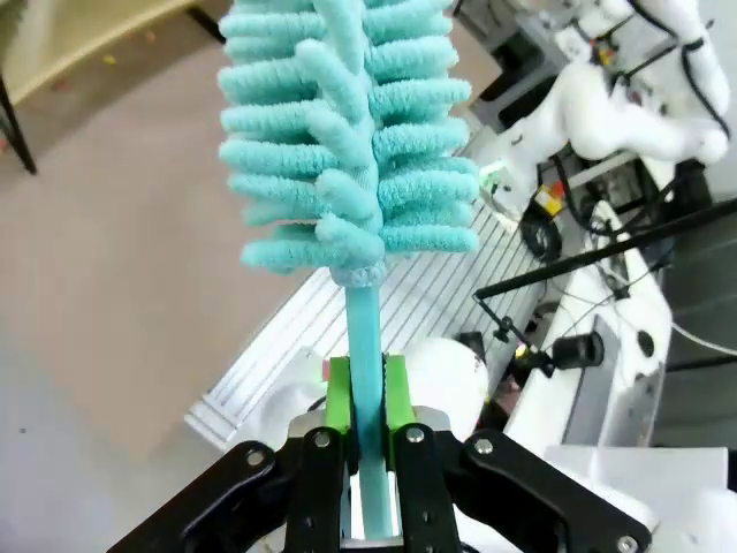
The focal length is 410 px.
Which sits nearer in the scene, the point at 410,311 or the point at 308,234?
the point at 308,234

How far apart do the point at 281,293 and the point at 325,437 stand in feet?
1.745

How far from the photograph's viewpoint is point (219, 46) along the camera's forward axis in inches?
25.48

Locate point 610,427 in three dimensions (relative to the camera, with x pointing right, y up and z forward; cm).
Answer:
(66.3, -38.3, 101.6)

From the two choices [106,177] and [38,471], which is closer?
[38,471]

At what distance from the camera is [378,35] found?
0.093 metres

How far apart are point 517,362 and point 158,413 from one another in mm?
780

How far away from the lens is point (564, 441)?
89.0cm

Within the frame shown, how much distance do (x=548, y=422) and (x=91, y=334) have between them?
915mm

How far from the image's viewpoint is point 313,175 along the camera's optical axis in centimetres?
9.9

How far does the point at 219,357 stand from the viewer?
54.7cm

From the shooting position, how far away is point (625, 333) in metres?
1.180

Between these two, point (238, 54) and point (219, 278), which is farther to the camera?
point (219, 278)

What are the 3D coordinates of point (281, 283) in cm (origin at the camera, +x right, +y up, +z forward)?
(-14.6, 1.4, 62.3)

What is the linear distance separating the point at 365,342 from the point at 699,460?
2.059 feet

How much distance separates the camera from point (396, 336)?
847 millimetres

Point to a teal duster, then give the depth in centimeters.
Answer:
(346, 138), 9.2 centimeters

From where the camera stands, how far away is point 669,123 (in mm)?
764
